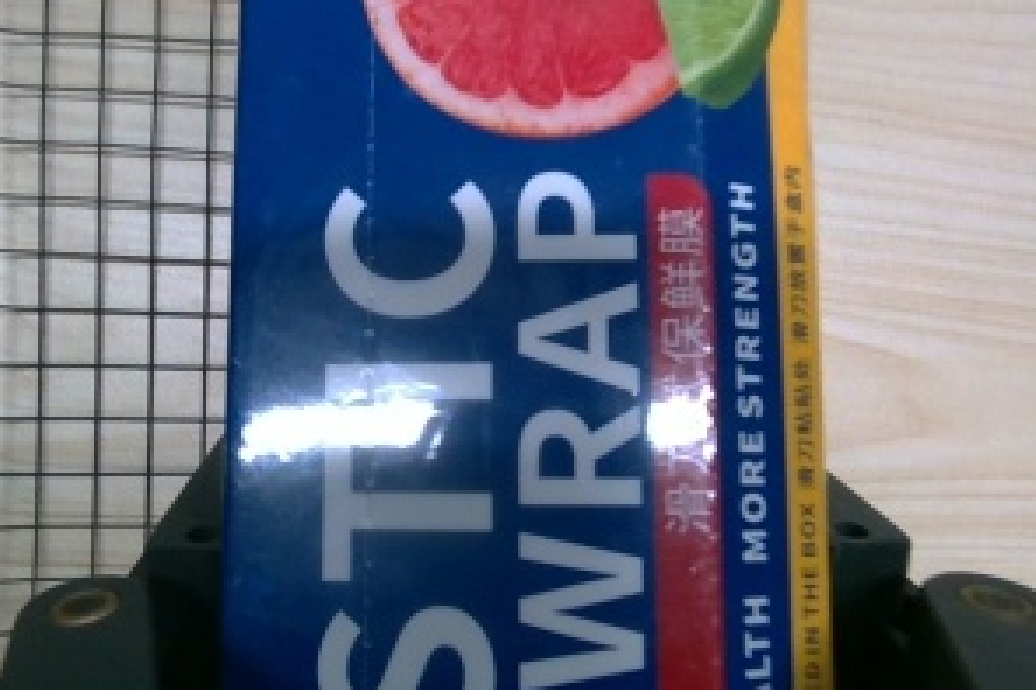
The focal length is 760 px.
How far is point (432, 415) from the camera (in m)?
0.069
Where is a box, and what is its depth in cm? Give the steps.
Position in the image: (530, 628)
Edges: (232, 416), (820, 416)
Apparent size = 820 − 232 = 588 px
Physical size ≈ 5.4 cm
Depth = focal length × physical size ÷ apparent size = 760 × 5.4 ÷ 588 = 7.0 cm
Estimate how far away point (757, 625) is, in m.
0.068
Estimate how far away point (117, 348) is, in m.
0.184
